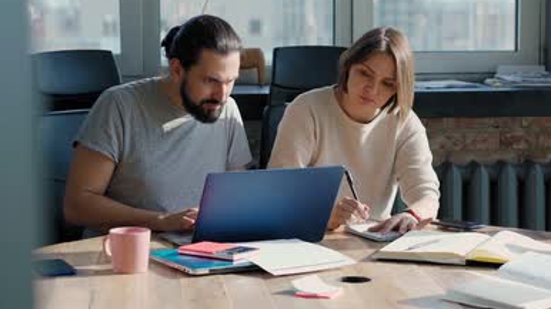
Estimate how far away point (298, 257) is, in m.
1.948
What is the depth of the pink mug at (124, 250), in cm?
186.0
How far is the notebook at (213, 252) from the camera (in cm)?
195.4
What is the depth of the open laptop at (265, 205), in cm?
206.4
